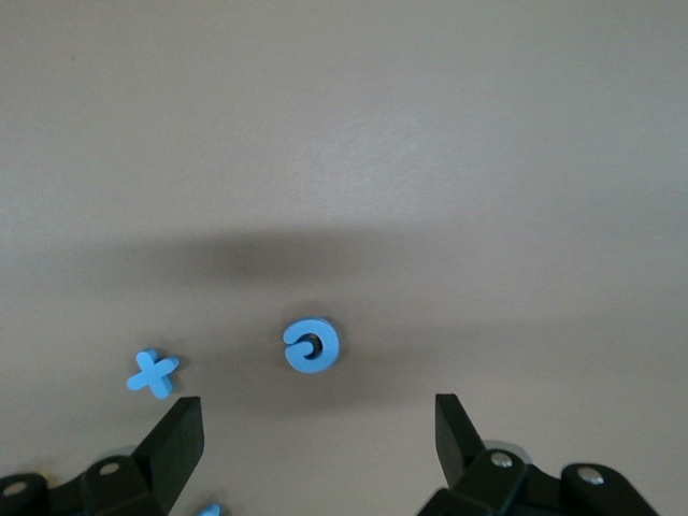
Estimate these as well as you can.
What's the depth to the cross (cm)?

About 24.1 cm.

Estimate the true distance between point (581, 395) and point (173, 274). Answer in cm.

About 26.1 cm.

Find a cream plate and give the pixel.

Not in view.

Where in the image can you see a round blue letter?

(312, 347)

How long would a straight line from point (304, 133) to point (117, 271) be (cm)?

About 13.5 cm.

